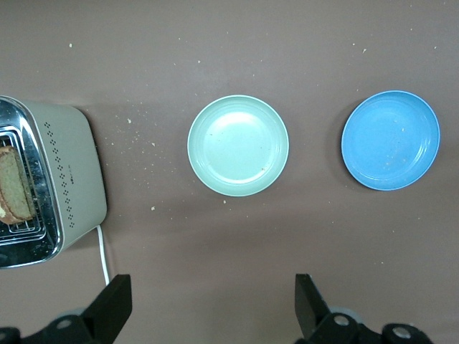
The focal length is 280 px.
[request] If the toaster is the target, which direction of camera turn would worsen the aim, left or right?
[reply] right
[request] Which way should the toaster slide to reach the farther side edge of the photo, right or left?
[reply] right
